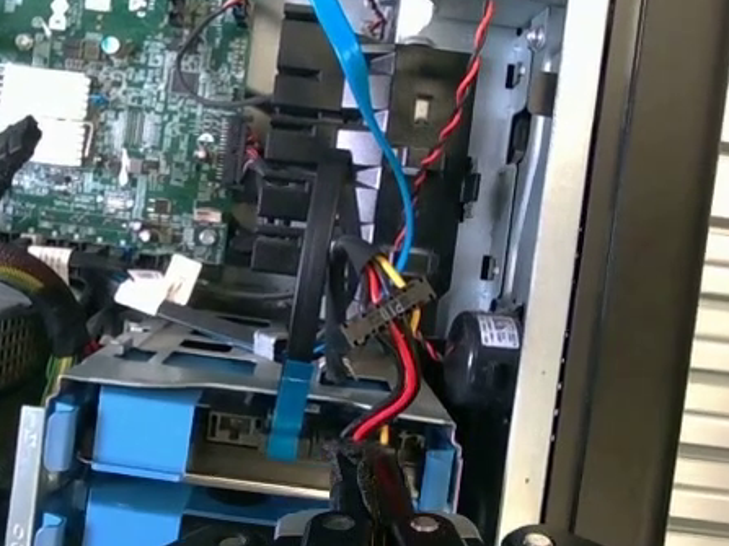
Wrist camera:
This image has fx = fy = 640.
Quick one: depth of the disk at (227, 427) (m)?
0.183

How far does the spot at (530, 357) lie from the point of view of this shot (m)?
0.169

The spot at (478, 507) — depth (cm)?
18.8

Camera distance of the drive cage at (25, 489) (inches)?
6.8

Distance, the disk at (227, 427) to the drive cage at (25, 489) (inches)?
2.3

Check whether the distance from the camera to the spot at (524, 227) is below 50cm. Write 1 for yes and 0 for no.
1

